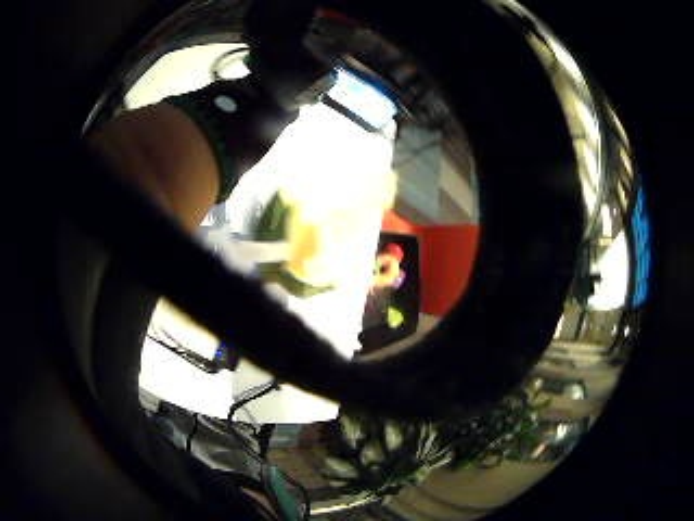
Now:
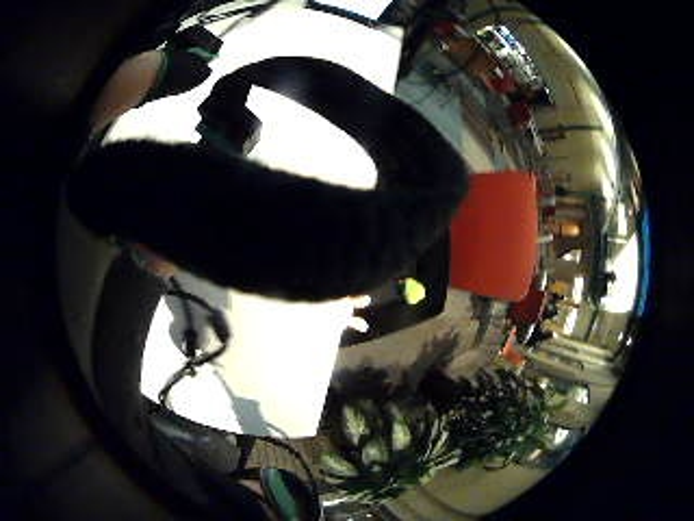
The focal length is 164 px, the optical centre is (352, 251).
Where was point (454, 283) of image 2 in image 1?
[424, 309]
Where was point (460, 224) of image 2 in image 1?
[429, 266]
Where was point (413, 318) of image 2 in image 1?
[394, 337]
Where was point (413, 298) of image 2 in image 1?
[393, 322]
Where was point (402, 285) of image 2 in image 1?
[384, 313]
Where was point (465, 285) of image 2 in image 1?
[434, 310]
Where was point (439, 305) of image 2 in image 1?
[413, 326]
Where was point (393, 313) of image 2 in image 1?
[379, 335]
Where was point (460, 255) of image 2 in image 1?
[429, 289]
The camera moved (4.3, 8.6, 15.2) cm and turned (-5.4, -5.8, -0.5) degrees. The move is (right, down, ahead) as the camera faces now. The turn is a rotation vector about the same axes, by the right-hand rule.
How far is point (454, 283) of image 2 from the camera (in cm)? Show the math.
Same point in image 1: (424, 309)
Lens distortion: too large to triangulate
Depth ≈ 43.4 cm
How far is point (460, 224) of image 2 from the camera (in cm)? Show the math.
Same point in image 1: (429, 266)
Lens distortion: too large to triangulate
Depth ≈ 42.6 cm
